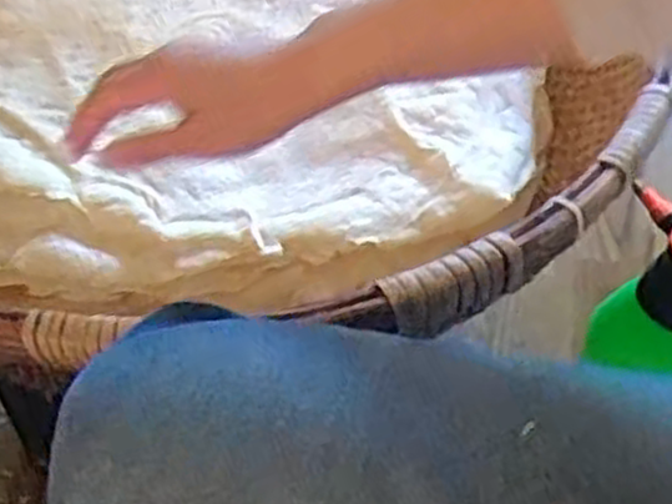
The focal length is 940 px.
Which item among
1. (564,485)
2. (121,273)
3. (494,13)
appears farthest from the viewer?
(121,273)

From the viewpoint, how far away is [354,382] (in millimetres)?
401

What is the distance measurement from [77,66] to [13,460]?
424 millimetres

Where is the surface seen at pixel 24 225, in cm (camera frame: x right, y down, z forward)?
(-20.7, -1.8, 61.5)

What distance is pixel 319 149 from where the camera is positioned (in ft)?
2.256

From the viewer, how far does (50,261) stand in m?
0.608

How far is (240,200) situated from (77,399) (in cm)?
27.8

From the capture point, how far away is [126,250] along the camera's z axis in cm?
61.7

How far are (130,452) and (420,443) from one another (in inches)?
4.61

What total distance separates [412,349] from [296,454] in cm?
7.4

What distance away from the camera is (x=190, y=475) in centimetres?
37.5

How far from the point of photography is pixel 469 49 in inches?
19.46

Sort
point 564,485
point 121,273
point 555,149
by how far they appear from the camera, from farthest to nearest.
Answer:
point 555,149
point 121,273
point 564,485

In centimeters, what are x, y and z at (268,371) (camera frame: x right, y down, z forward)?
(-2.9, 5.0, 40.1)

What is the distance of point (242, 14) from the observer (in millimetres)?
798

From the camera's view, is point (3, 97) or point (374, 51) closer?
point (374, 51)

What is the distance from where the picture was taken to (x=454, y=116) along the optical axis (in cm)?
71.9

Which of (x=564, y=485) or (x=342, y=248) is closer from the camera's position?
(x=564, y=485)

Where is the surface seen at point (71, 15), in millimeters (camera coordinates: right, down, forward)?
(-226, -202, 783)

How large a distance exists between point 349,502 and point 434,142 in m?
0.368

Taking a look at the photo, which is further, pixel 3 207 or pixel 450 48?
pixel 3 207

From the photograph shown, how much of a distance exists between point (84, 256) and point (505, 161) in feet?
1.007

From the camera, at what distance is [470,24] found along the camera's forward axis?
0.490m
